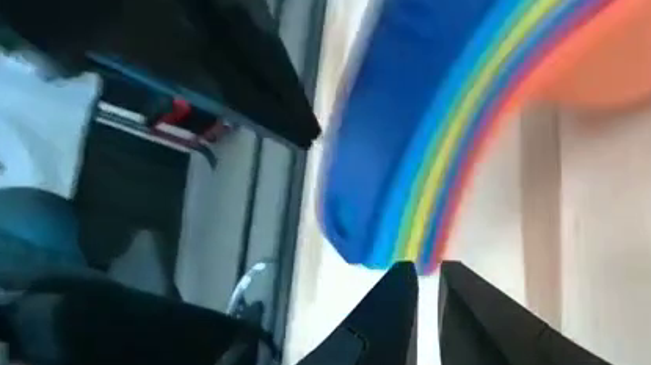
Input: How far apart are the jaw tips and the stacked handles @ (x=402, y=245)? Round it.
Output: roughly 1in
